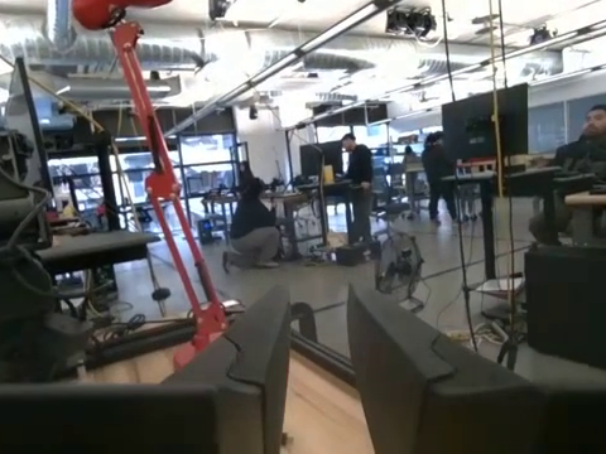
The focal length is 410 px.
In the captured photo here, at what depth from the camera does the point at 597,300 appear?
2.06 meters

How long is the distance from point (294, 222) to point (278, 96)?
1740 mm

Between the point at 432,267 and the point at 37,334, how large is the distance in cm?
407.6

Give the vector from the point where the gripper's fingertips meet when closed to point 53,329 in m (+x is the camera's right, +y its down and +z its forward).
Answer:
(-0.307, 0.106, 0.366)

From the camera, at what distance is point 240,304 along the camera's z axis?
869mm

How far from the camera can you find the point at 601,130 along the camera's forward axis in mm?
2542

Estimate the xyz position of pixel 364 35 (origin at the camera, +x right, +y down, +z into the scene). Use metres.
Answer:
(0.772, -2.431, 5.233)

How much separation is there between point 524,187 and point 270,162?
3.47 meters

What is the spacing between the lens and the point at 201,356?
0.211 feet

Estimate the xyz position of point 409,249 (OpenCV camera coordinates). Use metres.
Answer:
(0.848, 0.177, 3.312)

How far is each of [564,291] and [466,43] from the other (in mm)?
4159

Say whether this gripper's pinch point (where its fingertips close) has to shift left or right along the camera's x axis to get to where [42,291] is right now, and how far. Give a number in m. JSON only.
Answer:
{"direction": "left", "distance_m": 0.316}

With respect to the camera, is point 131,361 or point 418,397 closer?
point 418,397

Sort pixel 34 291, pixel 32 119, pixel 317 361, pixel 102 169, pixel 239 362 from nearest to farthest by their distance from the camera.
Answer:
pixel 239 362 < pixel 34 291 < pixel 317 361 < pixel 32 119 < pixel 102 169

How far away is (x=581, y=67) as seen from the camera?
4.85 m

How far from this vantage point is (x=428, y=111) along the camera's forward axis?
548.7cm

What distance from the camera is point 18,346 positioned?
468 millimetres

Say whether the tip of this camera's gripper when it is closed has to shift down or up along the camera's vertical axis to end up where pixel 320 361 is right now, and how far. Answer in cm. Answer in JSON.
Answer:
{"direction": "down", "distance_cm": 18.0}

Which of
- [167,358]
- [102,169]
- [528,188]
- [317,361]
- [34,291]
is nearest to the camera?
[34,291]

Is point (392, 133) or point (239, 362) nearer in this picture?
point (239, 362)

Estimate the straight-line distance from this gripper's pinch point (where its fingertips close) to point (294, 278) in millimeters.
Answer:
4521

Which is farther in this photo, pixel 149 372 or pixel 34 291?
pixel 149 372

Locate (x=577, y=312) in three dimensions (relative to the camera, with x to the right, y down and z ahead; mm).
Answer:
(1398, 435, 2137)

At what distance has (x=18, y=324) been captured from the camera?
0.47 m

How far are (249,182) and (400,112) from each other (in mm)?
2261

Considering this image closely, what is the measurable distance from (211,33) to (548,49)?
3953mm

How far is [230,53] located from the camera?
15.236 ft
